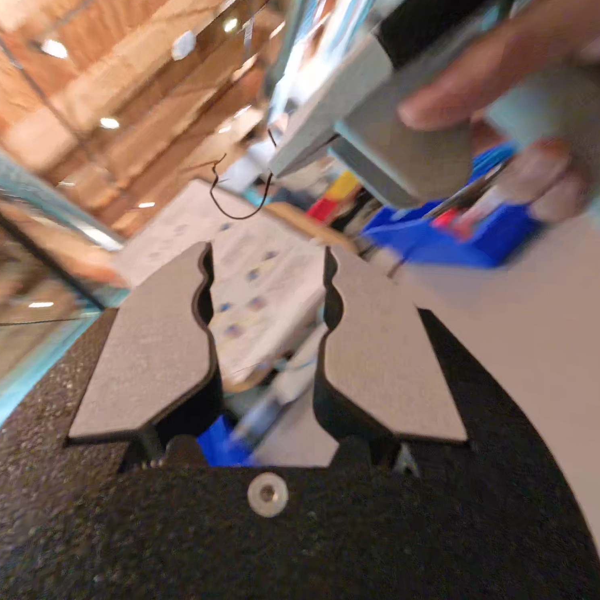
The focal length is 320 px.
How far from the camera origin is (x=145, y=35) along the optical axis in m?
2.977

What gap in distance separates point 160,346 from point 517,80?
129 millimetres

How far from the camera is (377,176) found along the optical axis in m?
0.148

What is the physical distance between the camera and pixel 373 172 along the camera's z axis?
14.7cm

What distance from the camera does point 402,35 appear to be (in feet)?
0.312

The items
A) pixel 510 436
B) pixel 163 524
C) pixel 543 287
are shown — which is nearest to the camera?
pixel 163 524

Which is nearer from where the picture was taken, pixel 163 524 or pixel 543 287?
pixel 163 524

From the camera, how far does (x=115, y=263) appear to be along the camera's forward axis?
67.4 centimetres

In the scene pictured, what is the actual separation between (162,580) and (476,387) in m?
0.066

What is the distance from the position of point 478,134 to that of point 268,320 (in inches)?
17.94

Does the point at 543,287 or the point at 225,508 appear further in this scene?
the point at 543,287

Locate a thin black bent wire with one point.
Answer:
[229, 215]

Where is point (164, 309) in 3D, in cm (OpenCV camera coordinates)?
(-3.9, 0.2, 8.7)

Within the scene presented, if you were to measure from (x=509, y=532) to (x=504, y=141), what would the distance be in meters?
0.149

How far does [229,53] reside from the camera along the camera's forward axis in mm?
4431

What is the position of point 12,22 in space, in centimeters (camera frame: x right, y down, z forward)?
(-182.3, -175.8, 171.5)

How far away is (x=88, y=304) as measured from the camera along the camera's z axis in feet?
2.804

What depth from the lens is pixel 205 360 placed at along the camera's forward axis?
0.246 ft
